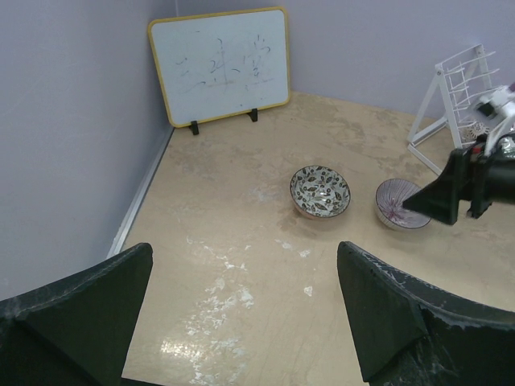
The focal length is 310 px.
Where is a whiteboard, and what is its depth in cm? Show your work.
Pixel: (222, 62)
Edges: (159, 74), (287, 59)
Size in the image = √((287 − 159)² + (74 − 59)²) = 129 px
Real size ≈ 29.3 cm
Distance from the camera = focal length × real size / size in the image = 310 × 29.3 / 129 = 70.4 cm
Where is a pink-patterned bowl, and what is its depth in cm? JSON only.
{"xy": [394, 190], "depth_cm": 63.9}
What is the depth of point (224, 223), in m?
0.602
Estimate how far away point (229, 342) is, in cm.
49.1
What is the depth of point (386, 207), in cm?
64.1
